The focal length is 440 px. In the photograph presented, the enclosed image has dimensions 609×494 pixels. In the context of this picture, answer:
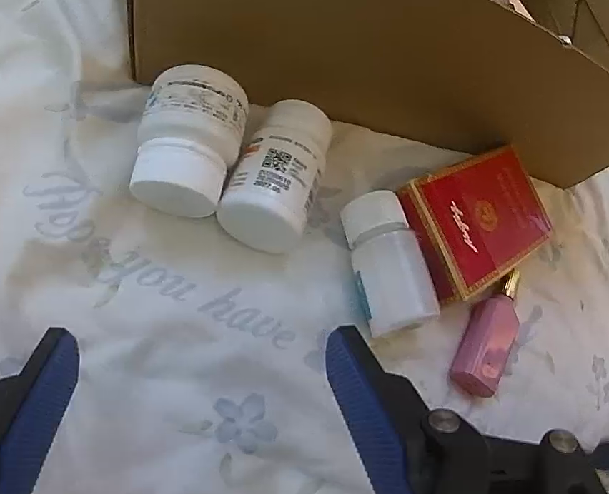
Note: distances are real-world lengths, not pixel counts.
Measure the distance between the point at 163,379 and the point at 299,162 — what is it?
9.0 centimetres

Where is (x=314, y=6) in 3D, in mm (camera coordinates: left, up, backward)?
(-7, 84, -139)

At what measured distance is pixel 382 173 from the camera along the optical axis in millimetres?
203

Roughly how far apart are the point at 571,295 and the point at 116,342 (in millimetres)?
239

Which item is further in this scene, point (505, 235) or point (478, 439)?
point (505, 235)

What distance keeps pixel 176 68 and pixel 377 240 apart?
0.328 feet

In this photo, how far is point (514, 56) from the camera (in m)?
0.154

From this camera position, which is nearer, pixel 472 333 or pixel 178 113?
pixel 178 113

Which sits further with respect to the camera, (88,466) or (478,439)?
(88,466)

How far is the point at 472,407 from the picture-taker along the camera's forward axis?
0.177m

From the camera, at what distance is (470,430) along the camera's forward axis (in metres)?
0.079

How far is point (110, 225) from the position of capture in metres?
0.147

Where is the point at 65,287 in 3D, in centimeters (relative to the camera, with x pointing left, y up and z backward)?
(8.0, -1.5, -13.4)

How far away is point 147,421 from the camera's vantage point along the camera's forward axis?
0.429 ft

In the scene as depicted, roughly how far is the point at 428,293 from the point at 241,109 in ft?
0.323

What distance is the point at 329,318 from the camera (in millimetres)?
167

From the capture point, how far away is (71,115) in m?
0.151

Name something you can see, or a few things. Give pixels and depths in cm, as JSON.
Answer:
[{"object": "smaller white bottle", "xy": [385, 264], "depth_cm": 16.6}, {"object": "pink perfume bottle", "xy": [486, 343], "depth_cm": 17.8}, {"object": "red box", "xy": [474, 221], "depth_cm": 18.6}, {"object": "cardboard box", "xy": [343, 28], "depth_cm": 15.0}]
